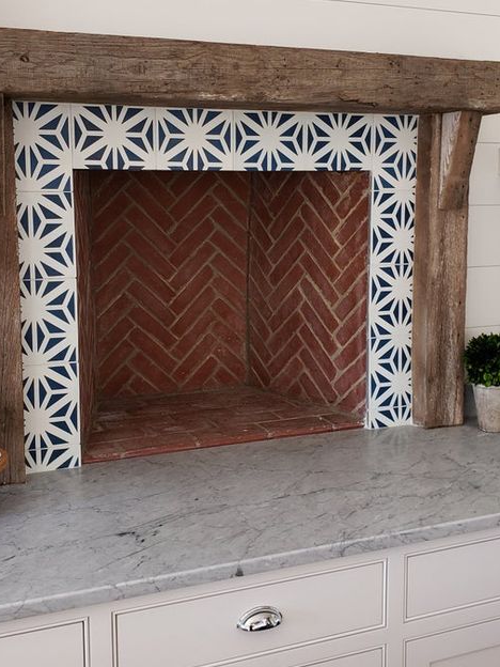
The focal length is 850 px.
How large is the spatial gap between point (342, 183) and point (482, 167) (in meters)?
0.36

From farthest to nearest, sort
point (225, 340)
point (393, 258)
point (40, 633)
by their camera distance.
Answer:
1. point (225, 340)
2. point (393, 258)
3. point (40, 633)

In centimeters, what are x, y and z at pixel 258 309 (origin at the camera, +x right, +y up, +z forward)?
(2, 7, 241)

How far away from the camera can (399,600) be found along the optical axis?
5.14ft

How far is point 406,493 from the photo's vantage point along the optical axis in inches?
66.8

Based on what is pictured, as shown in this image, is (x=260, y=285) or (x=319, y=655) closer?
(x=319, y=655)

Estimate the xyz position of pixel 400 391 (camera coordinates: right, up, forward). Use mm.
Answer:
(370, -142, 2115)

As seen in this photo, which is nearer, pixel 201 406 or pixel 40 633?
pixel 40 633

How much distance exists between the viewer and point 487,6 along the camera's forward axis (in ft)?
6.51

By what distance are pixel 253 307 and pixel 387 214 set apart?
55cm

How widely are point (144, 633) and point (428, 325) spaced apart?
104cm

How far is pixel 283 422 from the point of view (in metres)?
2.11

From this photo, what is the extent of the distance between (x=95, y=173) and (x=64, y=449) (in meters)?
0.75

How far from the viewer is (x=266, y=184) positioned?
91.7 inches

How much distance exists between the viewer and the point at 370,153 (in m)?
1.98

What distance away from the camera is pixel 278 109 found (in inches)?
72.5

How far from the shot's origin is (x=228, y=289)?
240 centimetres

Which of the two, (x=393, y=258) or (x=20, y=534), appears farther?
(x=393, y=258)

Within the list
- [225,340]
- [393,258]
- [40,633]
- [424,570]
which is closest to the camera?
[40,633]

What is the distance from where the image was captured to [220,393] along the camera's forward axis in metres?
2.39

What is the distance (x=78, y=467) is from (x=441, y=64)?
117cm

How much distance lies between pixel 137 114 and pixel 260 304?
80cm

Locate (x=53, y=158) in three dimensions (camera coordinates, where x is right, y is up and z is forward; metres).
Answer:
(-0.40, 0.36, 1.71)
